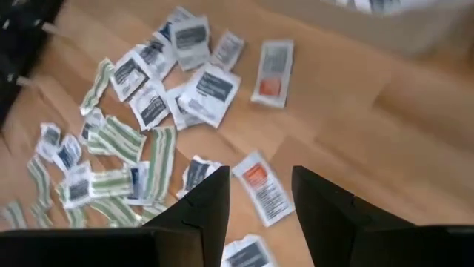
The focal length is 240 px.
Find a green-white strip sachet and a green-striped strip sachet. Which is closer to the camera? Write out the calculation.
Green-white strip sachet: at (106, 66), depth ≈ 33.6 cm
Green-striped strip sachet: at (122, 217), depth ≈ 28.4 cm
Depths: 28.4 < 33.6
Closer to the camera: green-striped strip sachet
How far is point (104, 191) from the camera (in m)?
0.30
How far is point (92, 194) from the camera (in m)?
0.31
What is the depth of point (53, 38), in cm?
41.2
